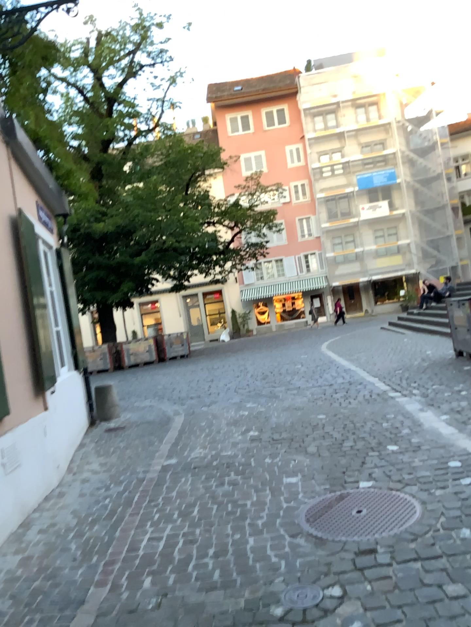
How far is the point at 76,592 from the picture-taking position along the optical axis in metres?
2.61

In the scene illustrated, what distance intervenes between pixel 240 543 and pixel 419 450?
1.78 m

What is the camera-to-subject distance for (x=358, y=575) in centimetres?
240

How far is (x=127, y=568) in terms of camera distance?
2.80 m

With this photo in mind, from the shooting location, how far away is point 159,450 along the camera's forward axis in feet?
16.0

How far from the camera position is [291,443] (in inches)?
180

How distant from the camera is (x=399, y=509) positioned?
300cm

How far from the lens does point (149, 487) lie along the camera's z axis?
157 inches

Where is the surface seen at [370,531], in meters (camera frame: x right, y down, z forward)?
(0.73, 1.21, 2.80)

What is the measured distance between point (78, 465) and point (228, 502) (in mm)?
1846

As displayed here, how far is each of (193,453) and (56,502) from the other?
125cm

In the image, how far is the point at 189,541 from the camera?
118 inches

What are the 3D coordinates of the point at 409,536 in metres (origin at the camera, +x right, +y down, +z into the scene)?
(0.90, 1.19, 2.69)

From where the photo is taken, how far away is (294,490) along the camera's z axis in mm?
3520

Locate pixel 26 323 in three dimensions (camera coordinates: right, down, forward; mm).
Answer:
(-1703, 137, 4281)
